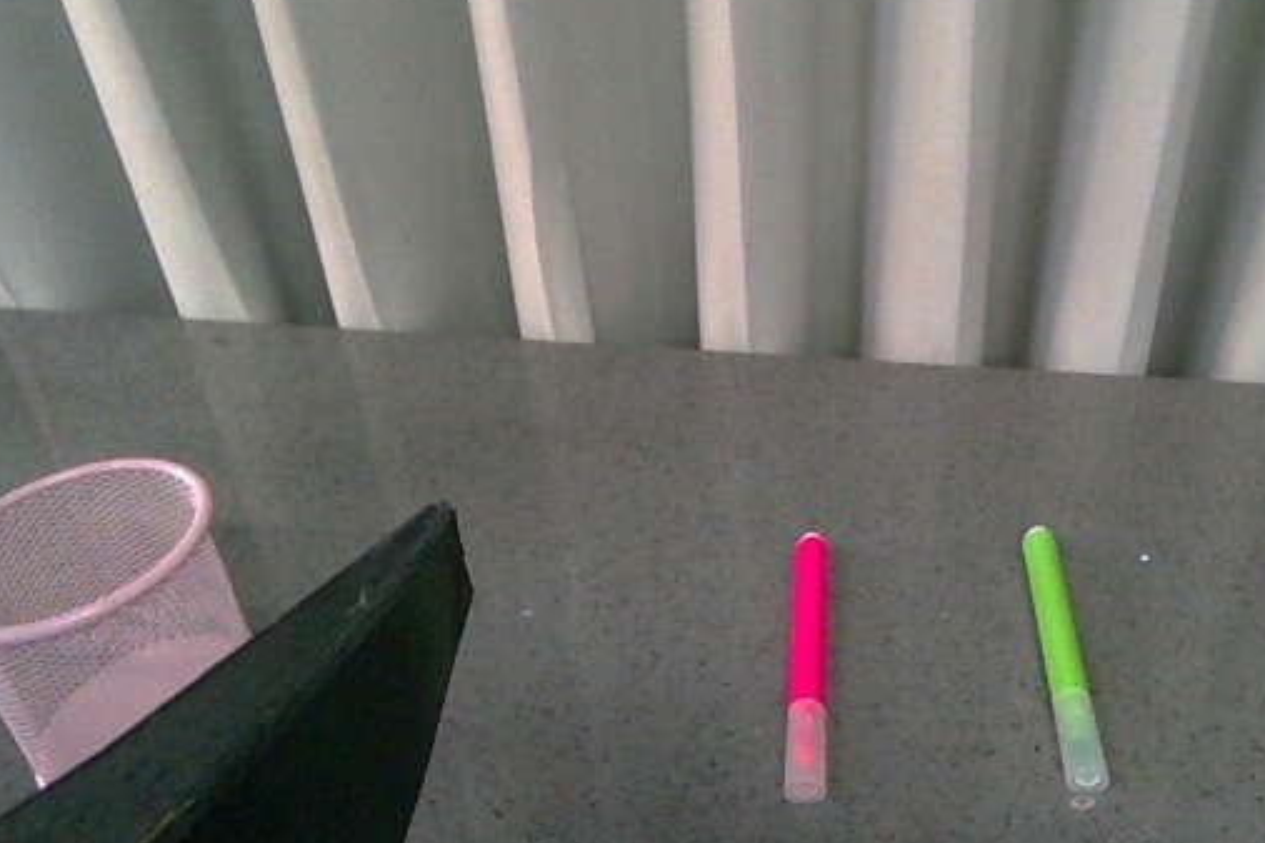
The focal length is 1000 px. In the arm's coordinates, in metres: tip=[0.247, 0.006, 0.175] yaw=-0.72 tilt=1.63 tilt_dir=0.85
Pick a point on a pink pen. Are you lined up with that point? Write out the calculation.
Pink pen: at (811, 559)
Where the gripper would land if lowered straight down: below the picture
Offset right in the picture ≈ 0.000 m
Offset up in the picture ≈ 0.287 m
Picture right, in the arm's axes = (cos(yaw), sin(yaw)) = (cos(-0.72), sin(-0.72)) = (0.752, -0.659)
Picture up, in the arm's axes = (-sin(yaw), cos(yaw)) = (0.659, 0.752)
Move = offset right × picture right + offset up × picture up = 0.000 × (0.752, -0.659) + 0.287 × (0.659, 0.752) = (0.189, 0.216) m
Goal = tip + move = (0.247, 0.006) + (0.189, 0.216) = (0.436, 0.222) m
Length of the move = √(0.189² + 0.216²) = 0.287 m
Lined up (within 0.02 m)? 0.287 ≥ 0.02, so no
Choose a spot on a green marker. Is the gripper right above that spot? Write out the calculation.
Green marker: at (1051, 596)
Where the gripper would land if lowered straight down: below the picture
Offset right in the picture ≈ 0.107 m
Offset up in the picture ≈ 0.263 m
Picture right, in the arm's axes = (cos(yaw), sin(yaw)) = (cos(-0.72), sin(-0.72)) = (0.752, -0.659)
Picture up, in the arm's axes = (-sin(yaw), cos(yaw)) = (0.659, 0.752)
Move = offset right × picture right + offset up × picture up = 0.107 × (0.752, -0.659) + 0.263 × (0.659, 0.752) = (0.254, 0.127) m
Goal = tip + move = (0.247, 0.006) + (0.254, 0.127) = (0.501, 0.133) m
Length of the move = √(0.254² + 0.127²) = 0.284 m
Lined up (within 0.02 m)? 0.284 ≥ 0.02, so no
